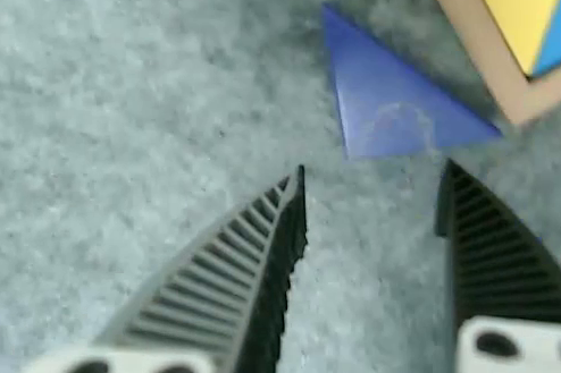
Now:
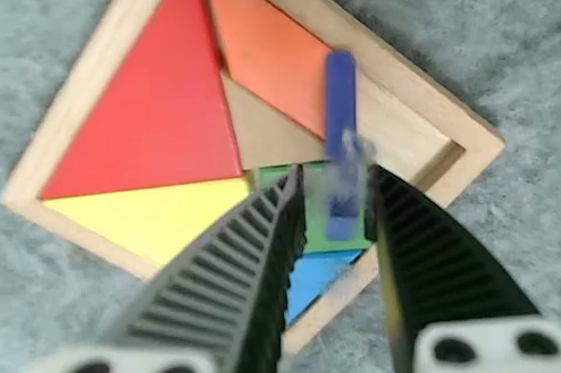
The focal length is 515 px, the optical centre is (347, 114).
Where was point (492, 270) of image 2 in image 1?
on the gripper
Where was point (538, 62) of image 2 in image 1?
out of view
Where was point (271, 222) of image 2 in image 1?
on the gripper
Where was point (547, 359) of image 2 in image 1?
on the gripper
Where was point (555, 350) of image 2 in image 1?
on the gripper
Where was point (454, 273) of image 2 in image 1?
on the gripper
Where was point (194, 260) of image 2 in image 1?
on the gripper
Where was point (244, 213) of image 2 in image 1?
on the gripper
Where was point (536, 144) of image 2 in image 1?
out of view
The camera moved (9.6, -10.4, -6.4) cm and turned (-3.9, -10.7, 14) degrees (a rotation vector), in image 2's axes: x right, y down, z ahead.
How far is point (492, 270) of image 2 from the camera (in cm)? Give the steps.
Match in image 1: it moves with the camera, so can't triangulate
Depth ≈ 9.2 cm
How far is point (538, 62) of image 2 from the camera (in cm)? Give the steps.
Match in image 1: out of view, so can't triangulate
Depth ≈ 14.2 cm
